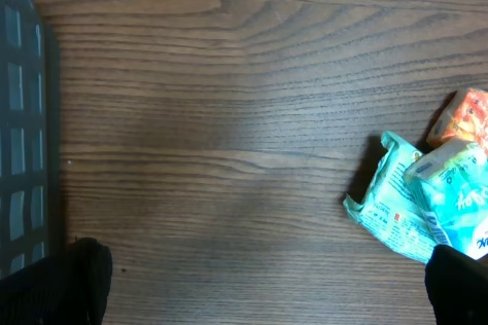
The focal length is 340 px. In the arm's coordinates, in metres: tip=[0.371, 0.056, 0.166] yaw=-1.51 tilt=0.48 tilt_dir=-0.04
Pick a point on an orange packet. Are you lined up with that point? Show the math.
Orange packet: at (478, 119)
Going straight down, the gripper lands at: (254, 187)
Error right in the picture ≈ 0.169 m
Error up in the picture ≈ 0.054 m
Picture right, in the arm's axes = (cos(yaw), sin(yaw)) = (cos(-1.51), sin(-1.51)) = (0.061, -0.998)
Picture up, in the arm's axes = (-sin(yaw), cos(yaw)) = (0.998, 0.061)
Move = error right * picture right + error up * picture up = 0.169 * (0.061, -0.998) + 0.054 * (0.998, 0.061) = (0.064, -0.165) m
Goal = tip + move = (0.371, 0.056) + (0.064, -0.165) = (0.435, -0.109) m
Distance to move = sqrt(0.064^2 + (-0.165)^2) = 0.177 m
Lined up (within 0.02 m)? 0.177 >= 0.02, so no
